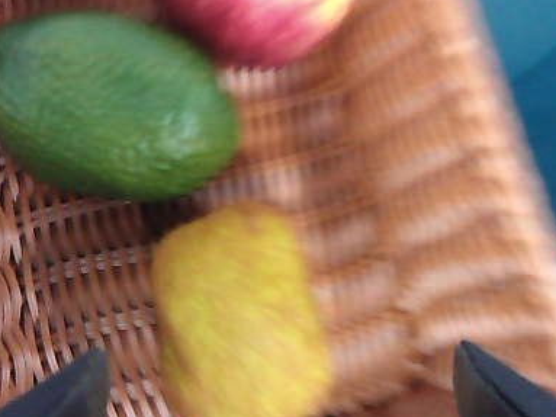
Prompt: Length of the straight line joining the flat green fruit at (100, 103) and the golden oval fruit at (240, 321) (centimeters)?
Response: 7.4

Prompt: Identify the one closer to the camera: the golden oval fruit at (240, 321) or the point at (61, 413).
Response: point at (61, 413)

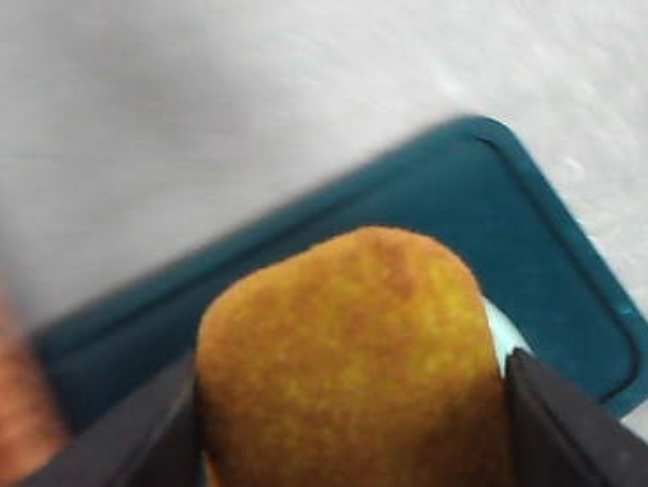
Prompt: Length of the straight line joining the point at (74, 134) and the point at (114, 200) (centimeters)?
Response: 4.0

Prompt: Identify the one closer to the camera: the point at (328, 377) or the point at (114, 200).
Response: point at (328, 377)

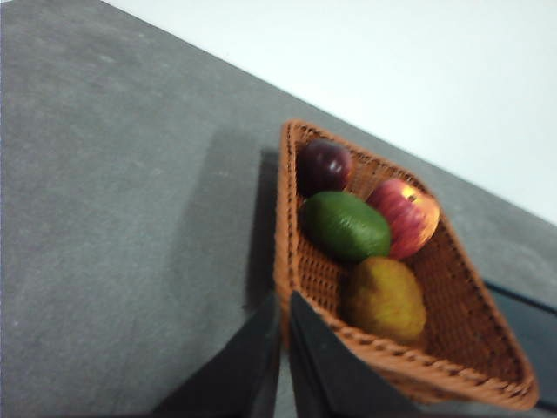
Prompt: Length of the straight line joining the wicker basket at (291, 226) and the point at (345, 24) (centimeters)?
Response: 48.4

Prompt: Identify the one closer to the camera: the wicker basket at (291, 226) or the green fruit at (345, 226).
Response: wicker basket

